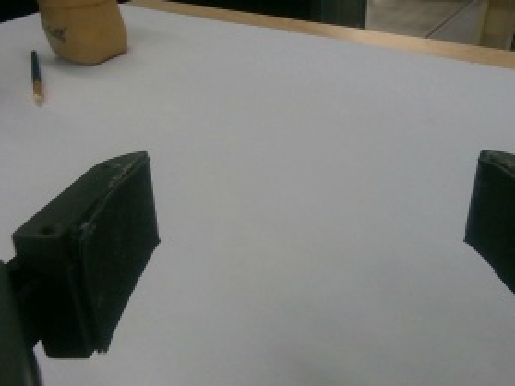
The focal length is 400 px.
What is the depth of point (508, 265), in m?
0.090
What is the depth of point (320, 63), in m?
0.384
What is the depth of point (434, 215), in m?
0.212
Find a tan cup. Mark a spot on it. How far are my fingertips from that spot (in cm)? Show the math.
Where the fingertips would meet: at (315, 207), depth ≈ 11.2 cm
Tan cup: at (83, 28), depth ≈ 39.3 cm
Ahead = object depth − fingertip depth = 39.3 − 11.2 = 28.1 cm
Right of the fingertips ≈ -20.6 cm
Down from the fingertips ≈ -16.0 cm
Total distance = √(ahead² + right² + down²) = √(28.1² + (-20.6)² + (-16.0)²) = 38.3 cm
